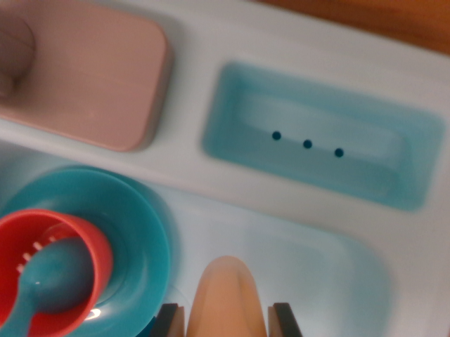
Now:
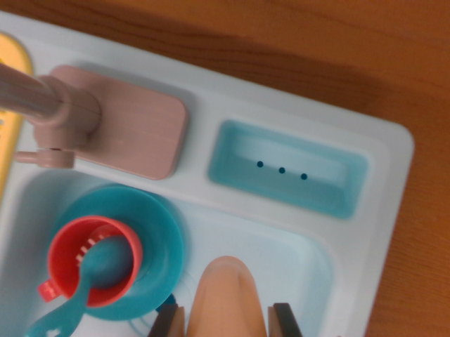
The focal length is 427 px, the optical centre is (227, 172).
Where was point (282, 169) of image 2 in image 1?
[308, 143]
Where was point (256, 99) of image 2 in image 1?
[275, 30]
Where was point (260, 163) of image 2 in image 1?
[277, 134]
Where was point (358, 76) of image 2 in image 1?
[404, 23]
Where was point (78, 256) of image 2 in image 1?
[19, 266]
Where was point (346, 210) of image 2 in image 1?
[408, 198]
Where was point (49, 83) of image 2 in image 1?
out of view
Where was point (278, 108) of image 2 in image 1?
[307, 43]
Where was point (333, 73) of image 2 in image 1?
[371, 19]
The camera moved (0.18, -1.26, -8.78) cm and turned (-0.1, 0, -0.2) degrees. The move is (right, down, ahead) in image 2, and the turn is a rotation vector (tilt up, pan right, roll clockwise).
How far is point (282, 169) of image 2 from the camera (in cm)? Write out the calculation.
Same point in image 1: (308, 143)
Lens distortion: small
With the camera's turn undone = (308, 143) rotated by (0.1, 0, 0.2) degrees = (308, 143)
Shift in x = 308 - 282 = 26 px
Pixels from centre = 308 - 227 = 81 px
Depth = (focal length · move right - pixels from centre · move ahead) / shift = (427 · 0.18 - 81 · (-8.78)) / 26 = (76.86 - (-711.18)) / 26 = 788.04 / 26 = 30.3 cm
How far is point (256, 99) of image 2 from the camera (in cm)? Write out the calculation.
Same point in image 1: (275, 30)
Lens distortion: small
With the camera's turn undone = (275, 30) rotated by (0.1, 0, 0.2) degrees = (276, 29)
Shift in y = 29 - 99 = -70 px
Pixels from centre = 29 - 172 = -143 px
Depth = (focal length · move down - pixels from centre · move ahead) / shift = (427 · (-1.26) - (-143) · (-8.78)) / (-70) = (-538.02 - 1255.54) / (-70) = -1793.56 / (-70) = 25.6 cm
